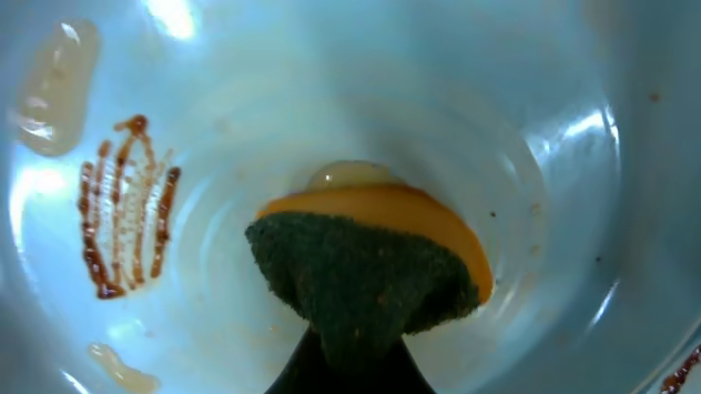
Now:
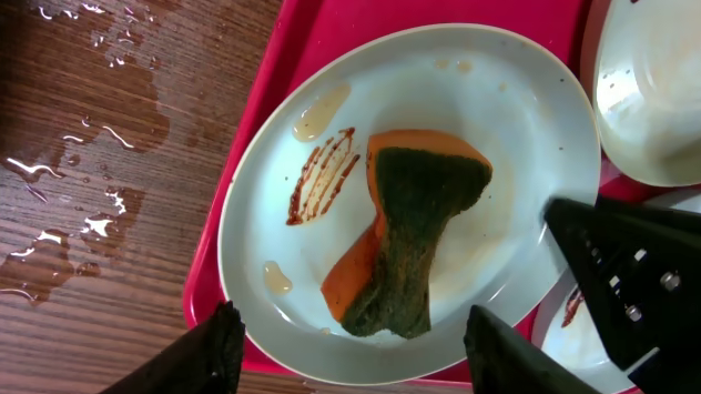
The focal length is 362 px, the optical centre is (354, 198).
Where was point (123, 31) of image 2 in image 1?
out of view
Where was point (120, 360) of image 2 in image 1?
out of view
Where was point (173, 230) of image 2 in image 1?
out of view
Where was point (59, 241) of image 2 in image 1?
out of view
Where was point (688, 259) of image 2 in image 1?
moved
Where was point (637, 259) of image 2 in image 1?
moved
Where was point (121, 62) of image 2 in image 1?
out of view
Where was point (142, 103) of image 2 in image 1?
out of view
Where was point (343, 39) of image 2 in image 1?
out of view
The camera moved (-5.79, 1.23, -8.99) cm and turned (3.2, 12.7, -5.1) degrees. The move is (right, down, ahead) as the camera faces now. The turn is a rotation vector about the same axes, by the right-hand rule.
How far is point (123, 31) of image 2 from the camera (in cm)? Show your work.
Same point in image 1: out of view, so can't triangulate
Estimated depth ≈ 11.9 cm
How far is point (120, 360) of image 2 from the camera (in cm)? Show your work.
Same point in image 1: out of view, so can't triangulate
Estimated depth ≈ 17.6 cm
